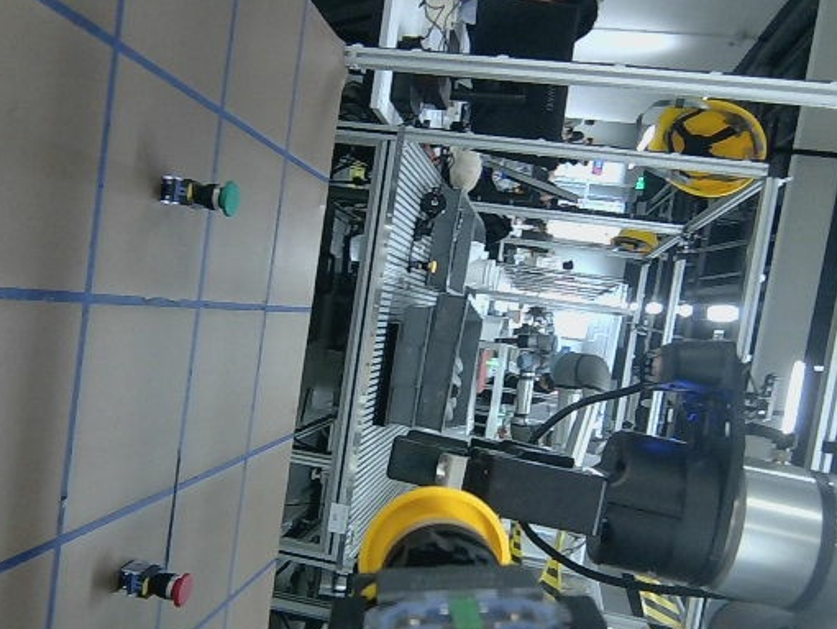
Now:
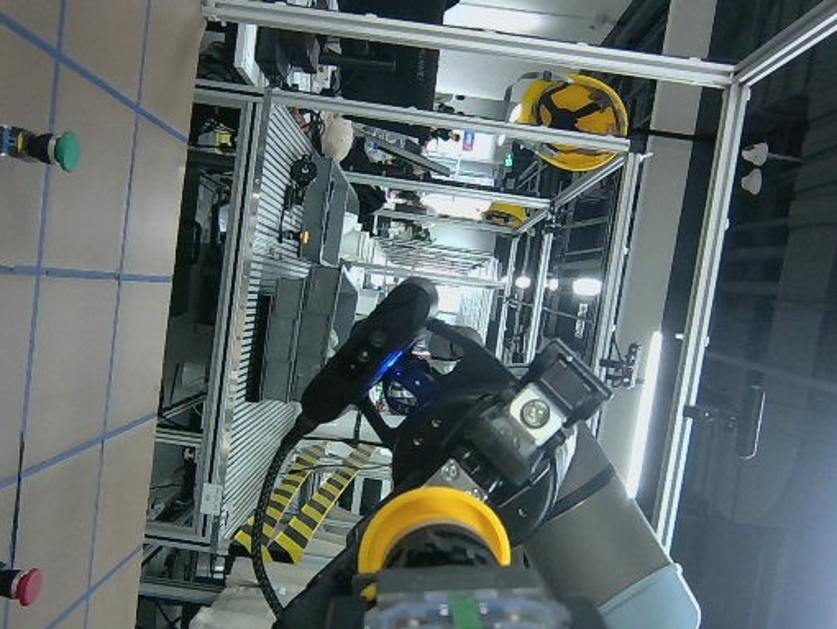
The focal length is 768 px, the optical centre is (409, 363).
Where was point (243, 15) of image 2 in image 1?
[381, 62]
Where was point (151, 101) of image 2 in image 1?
[298, 147]
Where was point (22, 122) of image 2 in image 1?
[191, 174]
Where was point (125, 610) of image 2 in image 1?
[259, 618]
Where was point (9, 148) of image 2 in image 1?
[179, 197]
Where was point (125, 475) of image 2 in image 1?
[264, 491]
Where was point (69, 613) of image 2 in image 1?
[212, 617]
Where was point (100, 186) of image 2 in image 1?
[252, 226]
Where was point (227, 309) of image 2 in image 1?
[358, 337]
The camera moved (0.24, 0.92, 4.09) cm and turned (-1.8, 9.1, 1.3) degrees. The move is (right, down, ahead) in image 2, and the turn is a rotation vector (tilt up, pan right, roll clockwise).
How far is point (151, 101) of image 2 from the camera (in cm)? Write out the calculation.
Match in image 1: (298, 147)
Lens distortion: small
Corrected for the turn = (298, 147) rotated by (1.8, -9.1, -1.3) degrees = (162, 116)
Shift in y = 116 − 101 = 15 px
Pixels from centre = 116 − 363 = -247 px
Depth = (focal length × move down − pixels from centre × move ahead) ÷ shift = (768 × 0.92 − (-247) × 4.09) ÷ 15 = (706.56 − (-1010.23)) ÷ 15 = 1716.79 ÷ 15 = 114.5 cm
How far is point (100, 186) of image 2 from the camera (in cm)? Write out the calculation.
Match in image 1: (252, 226)
Lens distortion: small
Corrected for the turn = (252, 226) rotated by (1.8, -9.1, -1.3) degrees = (114, 199)
Shift in x = 114 − 100 = 14 px
Pixels from centre = 114 − 409 = -295 px
Depth = (focal length × move right − pixels from centre × move ahead) ÷ shift = (768 × 0.24 − (-295) × 4.09) ÷ 14 = (184.32 − (-1206.55)) ÷ 14 = 1390.87 ÷ 14 = 99.3 cm
